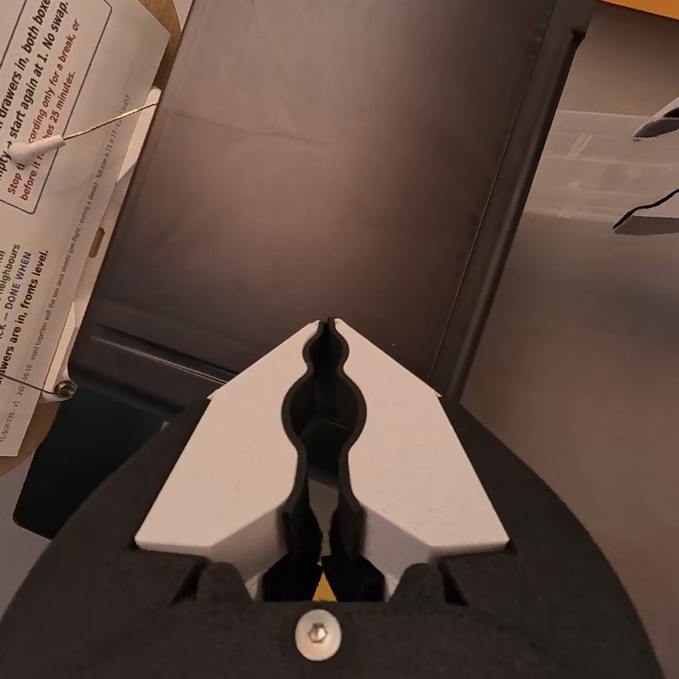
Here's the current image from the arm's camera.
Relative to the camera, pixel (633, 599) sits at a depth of 12.8 in.
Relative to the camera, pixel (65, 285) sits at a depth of 9.5 in.
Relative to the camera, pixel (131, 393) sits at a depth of 6.4 in.
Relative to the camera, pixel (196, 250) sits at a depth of 6.5 in.
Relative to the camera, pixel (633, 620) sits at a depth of 2.1 in.
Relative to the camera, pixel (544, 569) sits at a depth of 2.3 in.
